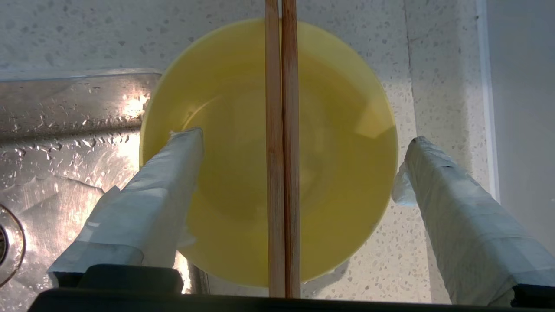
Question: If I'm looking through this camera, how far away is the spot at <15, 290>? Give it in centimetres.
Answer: 31.8

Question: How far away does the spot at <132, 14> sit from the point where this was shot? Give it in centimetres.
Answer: 17.3

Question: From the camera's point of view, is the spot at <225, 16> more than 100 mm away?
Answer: yes

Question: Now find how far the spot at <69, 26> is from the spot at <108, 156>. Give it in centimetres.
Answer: 21.8

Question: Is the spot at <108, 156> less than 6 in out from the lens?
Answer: no

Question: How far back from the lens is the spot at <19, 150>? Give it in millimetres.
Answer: 321

